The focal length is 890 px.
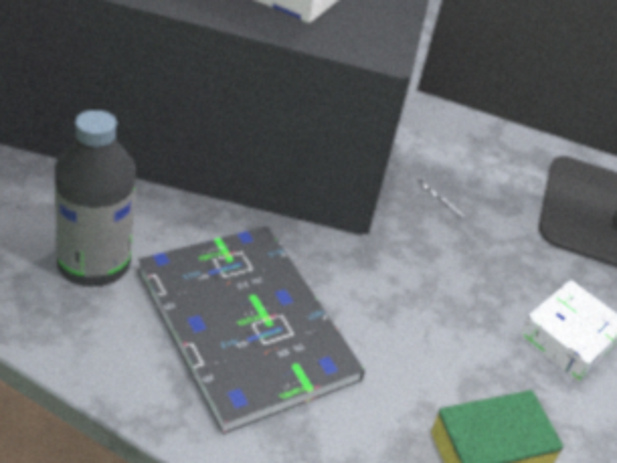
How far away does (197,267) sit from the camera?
840mm

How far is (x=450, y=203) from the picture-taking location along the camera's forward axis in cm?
97.7

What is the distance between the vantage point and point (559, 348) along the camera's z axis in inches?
32.46

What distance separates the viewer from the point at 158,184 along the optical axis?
0.936m

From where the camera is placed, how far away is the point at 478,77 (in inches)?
37.31

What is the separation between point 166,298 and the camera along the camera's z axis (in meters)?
0.808

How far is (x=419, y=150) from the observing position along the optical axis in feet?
3.439

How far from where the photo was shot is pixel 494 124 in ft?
3.654

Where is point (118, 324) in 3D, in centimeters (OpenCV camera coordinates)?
(-16.1, 7.9, 80.0)

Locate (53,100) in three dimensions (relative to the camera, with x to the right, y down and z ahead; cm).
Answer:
(-24.4, -12.8, 89.2)

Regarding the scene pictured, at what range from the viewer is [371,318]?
0.846m
